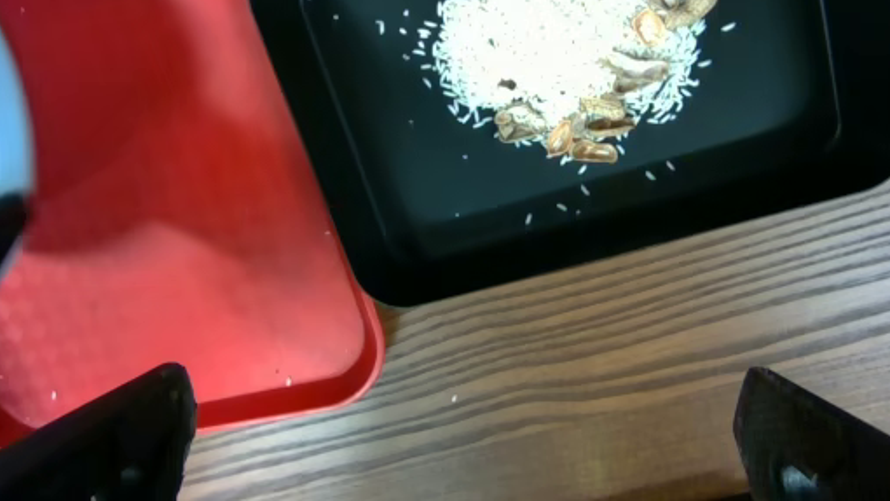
Operator: Is the black tray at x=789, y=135 less than 600 millimetres from the gripper's fingertips? Answer yes or no.
Robot: yes
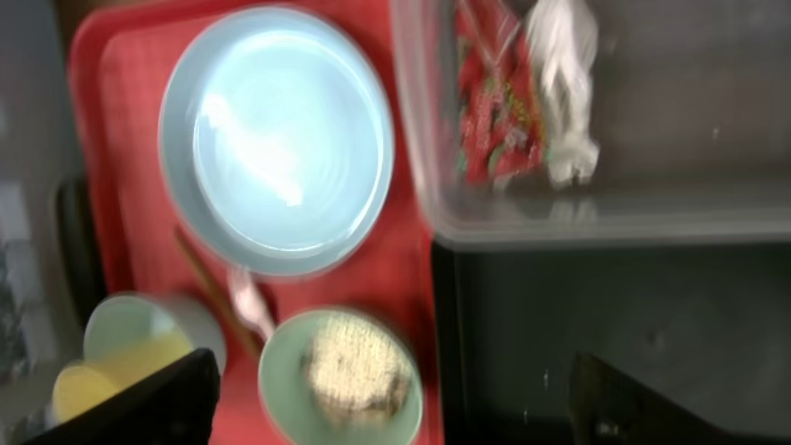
Operator: Is the black tray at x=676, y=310 less than 130 millimetres from the gripper's fingertips? Answer yes or no.
Robot: no
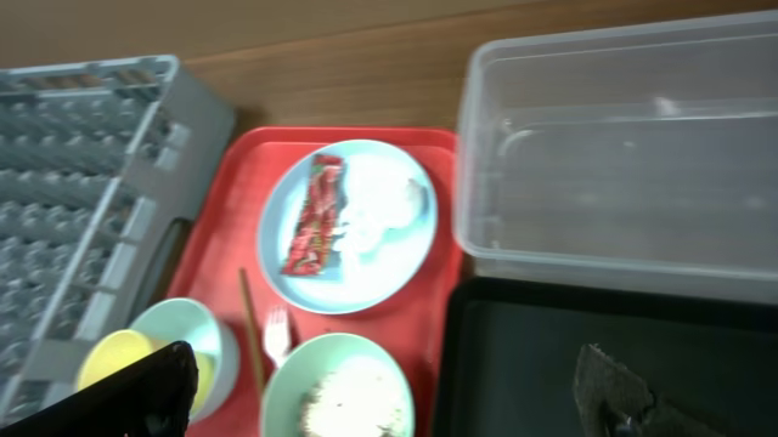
Operator: Is the black tray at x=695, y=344 less than 400 millimetres from the gripper's fingertips? Answer yes or no.
Robot: yes
